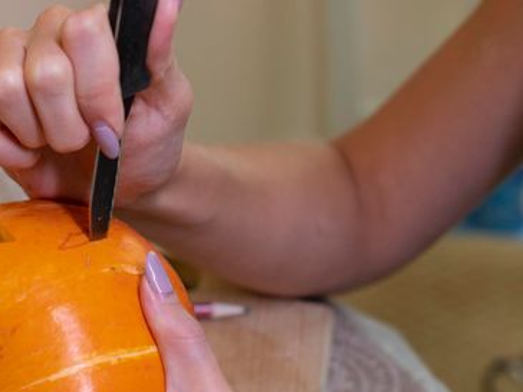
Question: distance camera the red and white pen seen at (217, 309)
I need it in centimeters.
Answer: 90.4

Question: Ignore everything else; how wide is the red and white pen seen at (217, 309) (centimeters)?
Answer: 1.0

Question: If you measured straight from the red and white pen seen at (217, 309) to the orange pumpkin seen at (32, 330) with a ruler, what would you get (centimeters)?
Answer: 26.1

